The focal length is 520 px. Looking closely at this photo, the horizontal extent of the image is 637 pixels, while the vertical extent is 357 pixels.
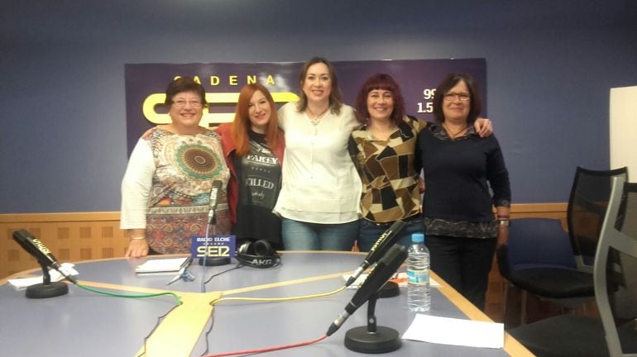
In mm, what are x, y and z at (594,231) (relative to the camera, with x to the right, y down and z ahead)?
(1502, 290, 2824)

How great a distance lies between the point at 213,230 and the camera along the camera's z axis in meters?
2.41

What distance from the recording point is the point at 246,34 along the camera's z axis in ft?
11.6

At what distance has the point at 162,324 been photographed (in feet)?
4.45

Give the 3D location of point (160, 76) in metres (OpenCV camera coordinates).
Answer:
(-1.06, -0.69, 3.50)

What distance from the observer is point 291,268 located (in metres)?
2.00

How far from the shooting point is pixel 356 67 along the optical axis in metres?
3.54

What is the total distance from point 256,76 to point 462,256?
6.20ft

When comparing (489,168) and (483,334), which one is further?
(489,168)

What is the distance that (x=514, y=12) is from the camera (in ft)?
11.6

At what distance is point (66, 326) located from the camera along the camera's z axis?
4.46 feet

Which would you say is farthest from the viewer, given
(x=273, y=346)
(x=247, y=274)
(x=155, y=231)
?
(x=155, y=231)

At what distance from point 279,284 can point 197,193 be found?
2.85ft

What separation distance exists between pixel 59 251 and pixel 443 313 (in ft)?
9.94

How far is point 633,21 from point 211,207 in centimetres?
326

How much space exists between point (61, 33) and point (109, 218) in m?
1.29

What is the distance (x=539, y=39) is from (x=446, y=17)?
659mm

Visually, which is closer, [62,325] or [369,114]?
[62,325]

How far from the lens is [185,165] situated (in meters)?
2.46

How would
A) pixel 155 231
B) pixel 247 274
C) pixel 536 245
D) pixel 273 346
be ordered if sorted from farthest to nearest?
1. pixel 536 245
2. pixel 155 231
3. pixel 247 274
4. pixel 273 346

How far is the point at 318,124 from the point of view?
2572 mm

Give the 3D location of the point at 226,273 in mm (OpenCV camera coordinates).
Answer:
(-346, 355, 1943)

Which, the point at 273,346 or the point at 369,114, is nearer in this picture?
the point at 273,346
